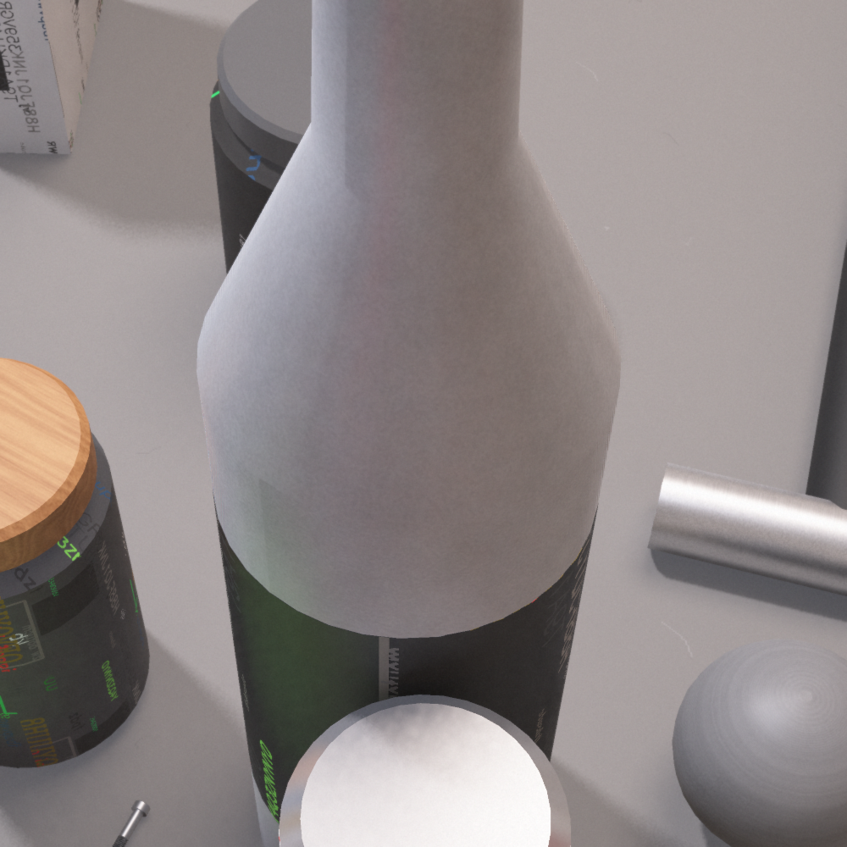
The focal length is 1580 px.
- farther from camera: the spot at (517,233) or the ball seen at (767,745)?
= ball seen at (767,745)
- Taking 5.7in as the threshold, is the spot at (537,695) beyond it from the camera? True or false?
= True
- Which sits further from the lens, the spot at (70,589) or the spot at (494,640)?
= spot at (70,589)
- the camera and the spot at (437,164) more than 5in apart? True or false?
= True
